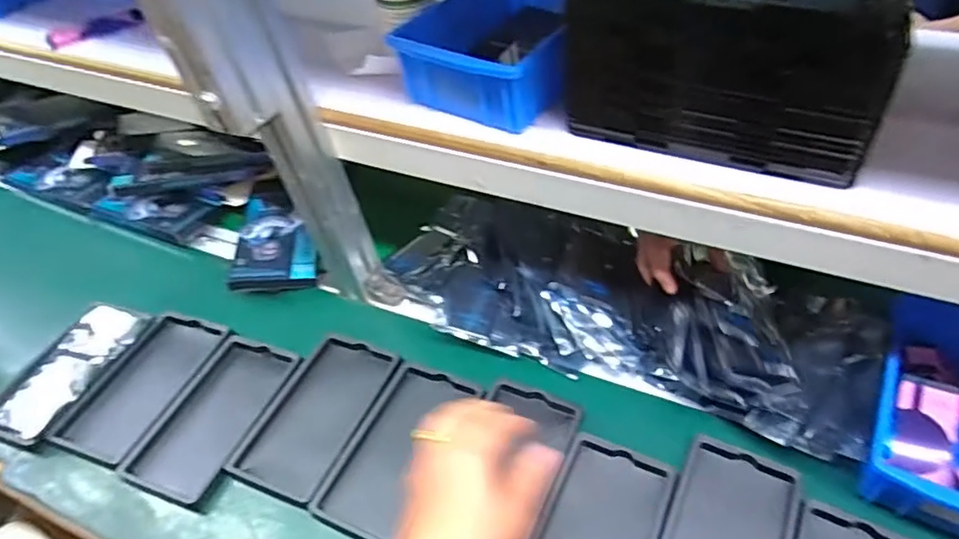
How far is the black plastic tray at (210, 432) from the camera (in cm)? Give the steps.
Opposite edges: (260, 344), (156, 495)
Physical size ≈ 18.0 cm
Size in the image = sqrt((260 - 156)^2 + (495 - 344)^2) = 183 px
Focal length ≈ 590 px
Distance = focal length * physical size / size in the image = 590 * 18.0 / 183 = 58.0 cm
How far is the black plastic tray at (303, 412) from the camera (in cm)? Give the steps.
Opposite edges: (363, 343), (265, 491)
Physical size ≈ 17.2 cm
Size in the image = sqrt((363 - 265)^2 + (491 - 343)^2) = 178 px
Distance = focal length * physical size / size in the image = 590 * 17.2 / 178 = 57.0 cm
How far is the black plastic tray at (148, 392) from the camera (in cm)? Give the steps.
Opposite edges: (203, 323), (79, 455)
Physical size ≈ 18.6 cm
Size in the image = sqrt((203 - 79)^2 + (455 - 323)^2) = 181 px
Distance = focal length * physical size / size in the image = 590 * 18.6 / 181 = 60.6 cm
